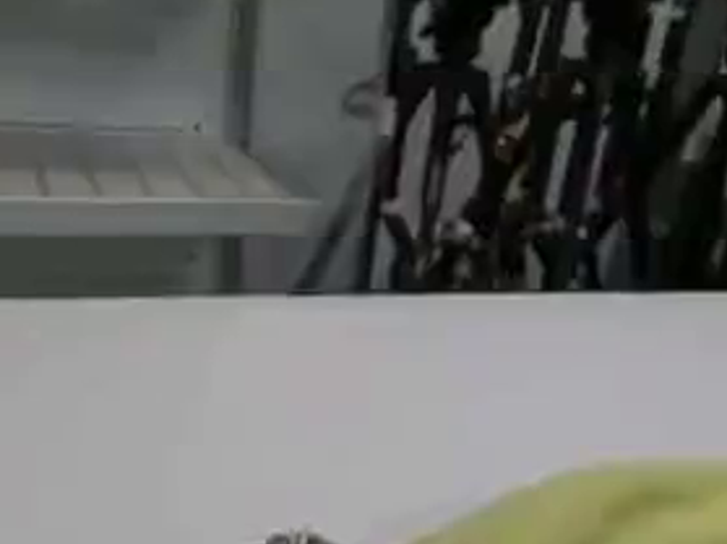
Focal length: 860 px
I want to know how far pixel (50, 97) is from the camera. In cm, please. 120.1 centimetres
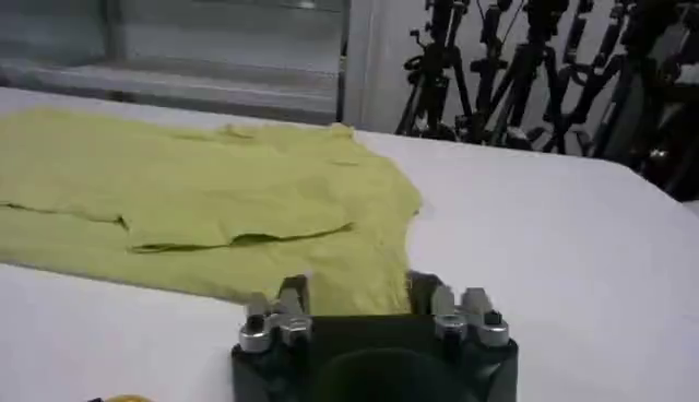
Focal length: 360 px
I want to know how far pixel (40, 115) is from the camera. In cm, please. 47.4 centimetres
